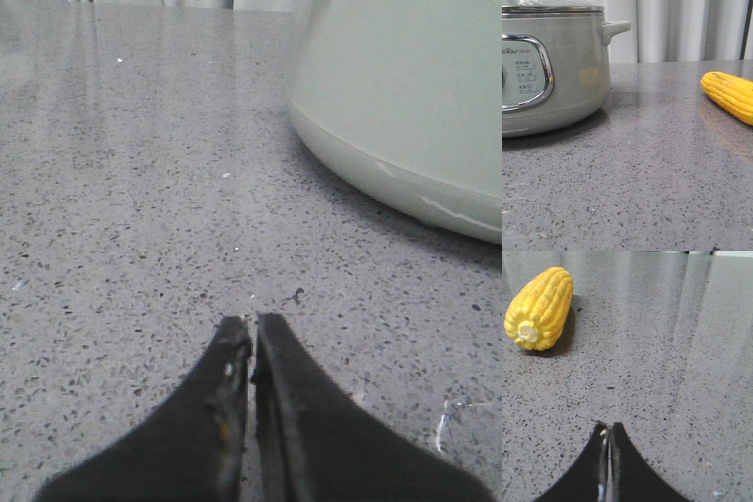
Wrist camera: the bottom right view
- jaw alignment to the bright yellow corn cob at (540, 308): left: 5.7 cm / up: 4.4 cm
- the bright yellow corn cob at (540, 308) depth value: 21.9 cm
